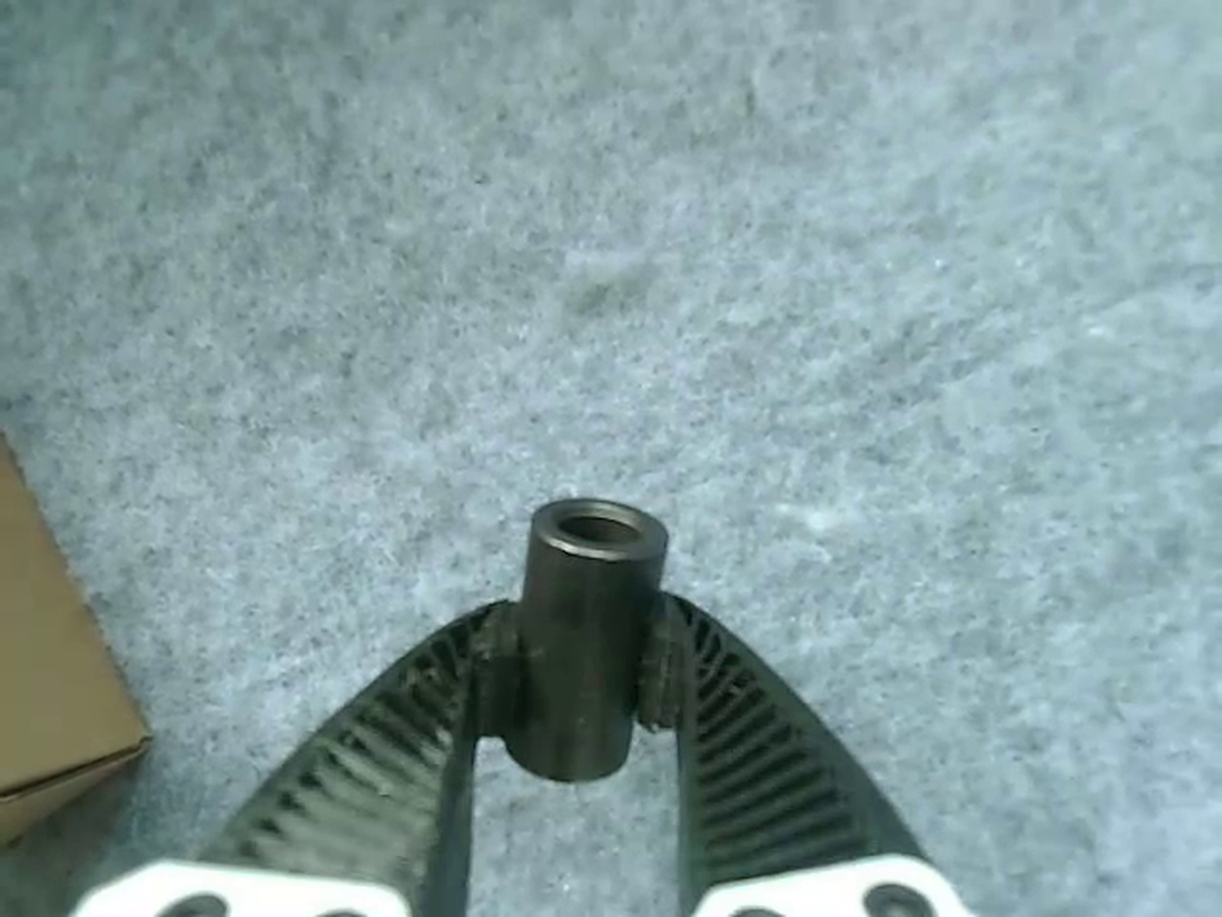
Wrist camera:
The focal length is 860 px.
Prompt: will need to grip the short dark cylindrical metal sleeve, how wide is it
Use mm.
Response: 17 millimetres

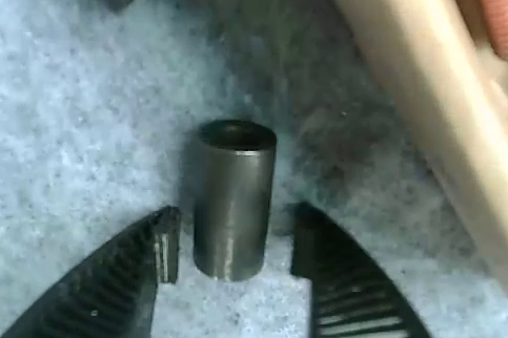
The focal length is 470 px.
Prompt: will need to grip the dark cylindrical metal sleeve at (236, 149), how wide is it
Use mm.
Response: 17 millimetres

